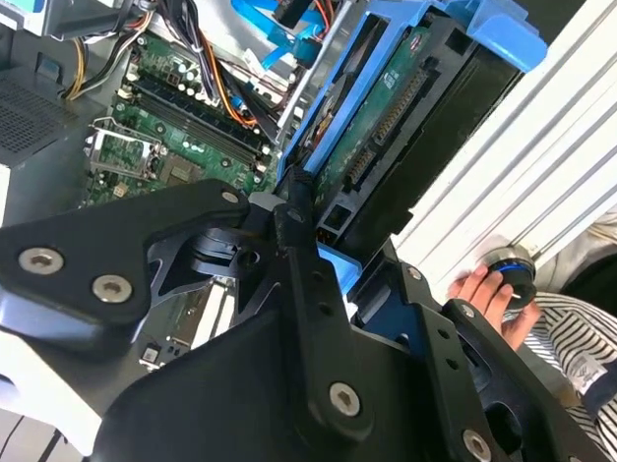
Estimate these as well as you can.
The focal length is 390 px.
Q1. Kindly provide the distance between the surface at x=298, y=229 and the surface at x=505, y=50.
A1. 2.8 inches

Q2. Kindly provide the distance between the surface at x=539, y=249 and the surface at x=61, y=311.
A2. 21.4 inches

Q3. Kindly provide the distance between the surface at x=56, y=291 and the surface at x=75, y=341.
A3. 0.4 inches

